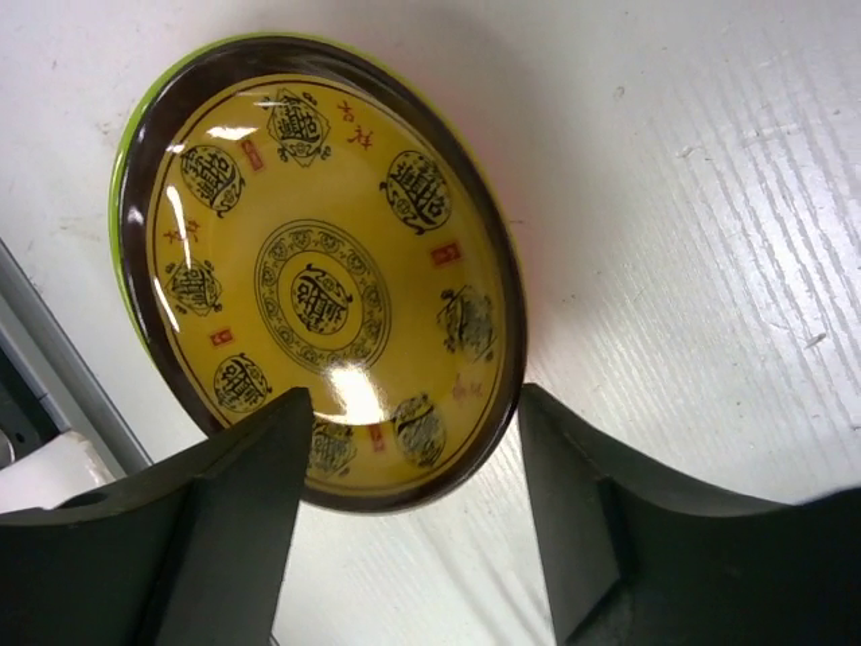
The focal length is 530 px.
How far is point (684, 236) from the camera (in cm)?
15.1
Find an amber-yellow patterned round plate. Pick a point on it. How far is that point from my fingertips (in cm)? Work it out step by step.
Where the fingertips would meet: at (414, 395), depth ≈ 14.9 cm
Amber-yellow patterned round plate: at (310, 236), depth ≈ 17.3 cm
Ahead = object depth - fingertip depth = 17.3 - 14.9 = 2.4 cm
Right of the fingertips ≈ -3.5 cm
Down from the fingertips ≈ -4.9 cm
Distance = √(ahead² + right² + down²) = √(2.4² + (-3.5)² + (-4.9)²) = 6.5 cm
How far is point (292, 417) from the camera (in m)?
0.130
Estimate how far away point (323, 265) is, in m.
0.175
